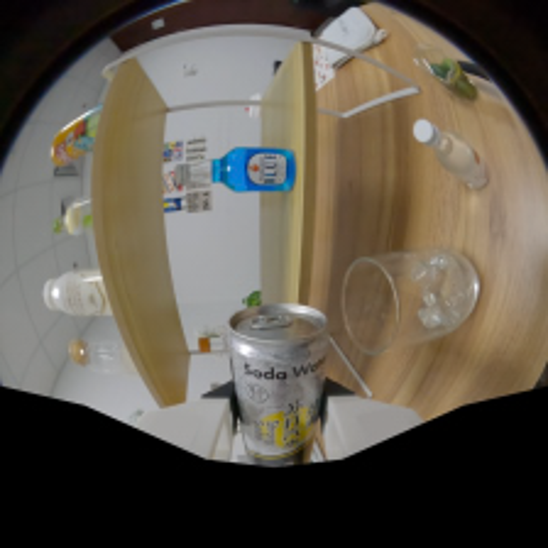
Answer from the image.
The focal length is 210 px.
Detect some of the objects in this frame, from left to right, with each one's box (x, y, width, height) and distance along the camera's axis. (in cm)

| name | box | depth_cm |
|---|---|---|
| wooden shelf | [91, 59, 100, 347] | 16.7 |
| blue liquor bottle | [176, 147, 120, 46] | 15.0 |
| green plant | [242, 291, 20, 17] | 149.4 |
| wooden shelf | [259, 44, 57, 259] | 14.7 |
| clear glass cup | [342, 250, 138, 105] | 10.8 |
| ice cube | [411, 262, 17, 19] | 10.3 |
| ice cube | [418, 306, 25, 24] | 9.9 |
| ice cube | [423, 291, 15, 15] | 9.8 |
| ice cube | [431, 254, 22, 15] | 11.2 |
| ice cube | [443, 308, 17, 20] | 10.6 |

